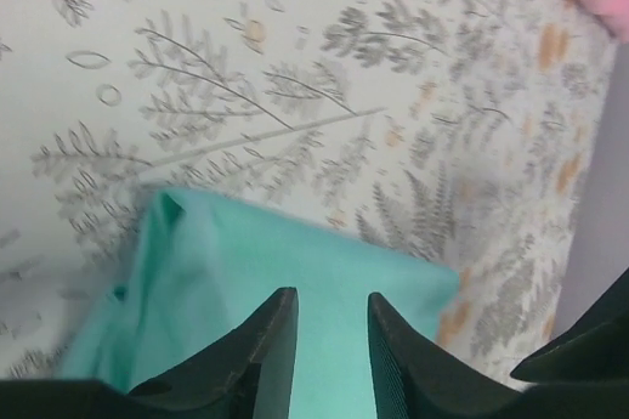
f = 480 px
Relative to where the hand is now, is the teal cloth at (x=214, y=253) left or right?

Left

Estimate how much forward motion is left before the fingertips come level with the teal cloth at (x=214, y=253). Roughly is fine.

0.03 m

